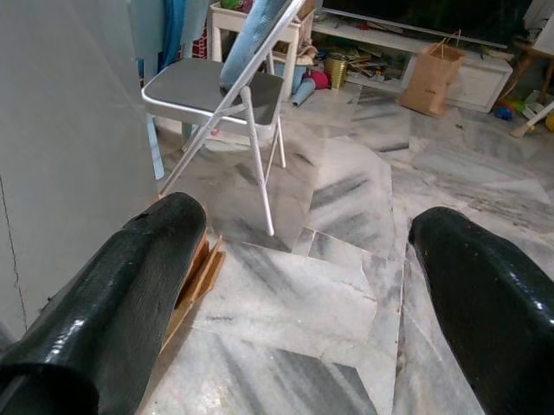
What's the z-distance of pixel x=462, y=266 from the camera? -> about 7.7 cm
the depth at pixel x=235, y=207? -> about 123.5 cm
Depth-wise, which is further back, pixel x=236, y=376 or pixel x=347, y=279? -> pixel x=347, y=279
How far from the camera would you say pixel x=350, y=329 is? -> about 94.2 cm
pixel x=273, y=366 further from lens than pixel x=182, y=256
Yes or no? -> yes
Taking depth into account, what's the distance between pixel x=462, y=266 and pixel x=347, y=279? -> about 102.5 cm
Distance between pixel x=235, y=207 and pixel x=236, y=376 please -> about 57.4 cm
